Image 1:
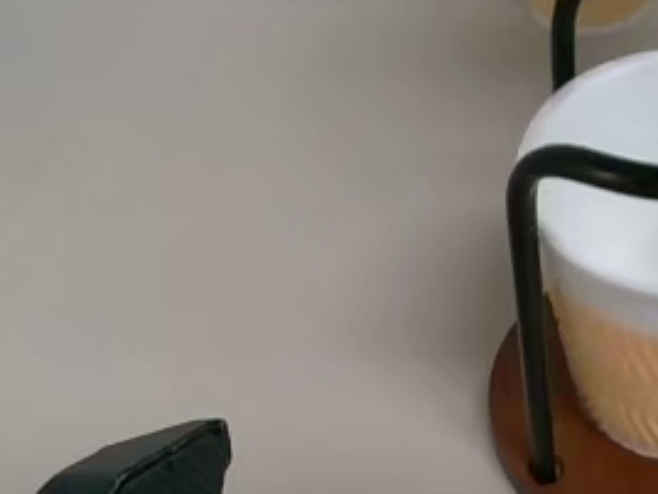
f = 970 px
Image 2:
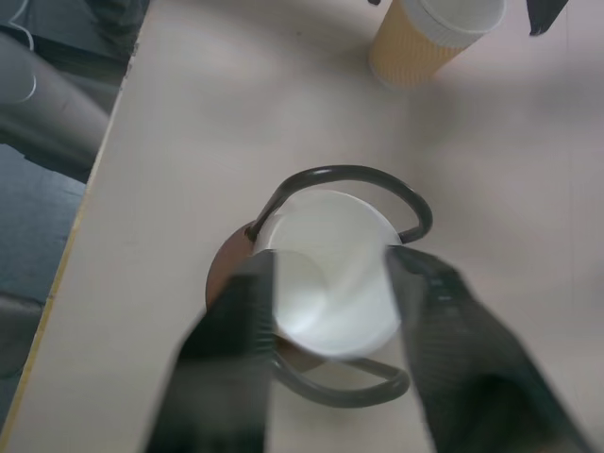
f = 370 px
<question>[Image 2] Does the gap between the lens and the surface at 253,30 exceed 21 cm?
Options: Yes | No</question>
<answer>Yes</answer>
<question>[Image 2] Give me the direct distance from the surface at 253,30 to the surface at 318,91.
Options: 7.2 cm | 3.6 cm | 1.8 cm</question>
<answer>7.2 cm</answer>
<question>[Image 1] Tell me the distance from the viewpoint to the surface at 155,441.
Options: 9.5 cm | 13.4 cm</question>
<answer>9.5 cm</answer>
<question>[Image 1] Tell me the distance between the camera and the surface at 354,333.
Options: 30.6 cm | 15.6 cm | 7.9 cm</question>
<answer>30.6 cm</answer>
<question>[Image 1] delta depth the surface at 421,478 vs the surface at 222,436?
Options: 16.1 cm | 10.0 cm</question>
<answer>16.1 cm</answer>
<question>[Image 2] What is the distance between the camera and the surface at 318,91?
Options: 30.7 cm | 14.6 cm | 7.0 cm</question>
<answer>30.7 cm</answer>
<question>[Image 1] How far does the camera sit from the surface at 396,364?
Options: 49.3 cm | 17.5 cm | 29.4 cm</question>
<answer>29.4 cm</answer>
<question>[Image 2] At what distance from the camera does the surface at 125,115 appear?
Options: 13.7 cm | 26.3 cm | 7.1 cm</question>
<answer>26.3 cm</answer>
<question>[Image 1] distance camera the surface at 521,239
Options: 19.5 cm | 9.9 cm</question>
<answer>19.5 cm</answer>
